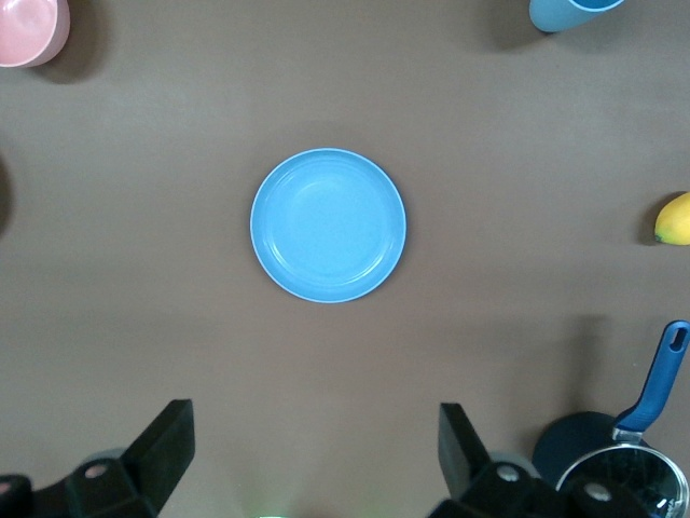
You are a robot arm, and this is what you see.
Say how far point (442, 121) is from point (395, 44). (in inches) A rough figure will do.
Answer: 4 in
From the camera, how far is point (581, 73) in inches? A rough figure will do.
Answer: The depth is 20 in.
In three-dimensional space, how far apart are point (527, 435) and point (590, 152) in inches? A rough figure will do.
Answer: Somewhere around 16 in.
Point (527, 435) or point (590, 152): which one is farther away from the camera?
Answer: I'd go with point (527, 435).
